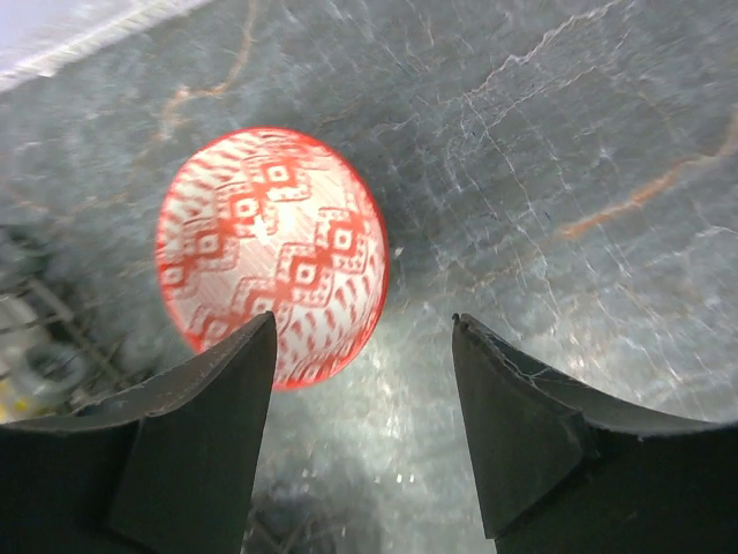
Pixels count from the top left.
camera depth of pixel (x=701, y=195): 0.20m
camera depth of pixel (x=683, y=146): 0.20m
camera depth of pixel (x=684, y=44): 0.19m
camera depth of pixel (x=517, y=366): 0.10m
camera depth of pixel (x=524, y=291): 0.23m
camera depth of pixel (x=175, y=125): 0.27m
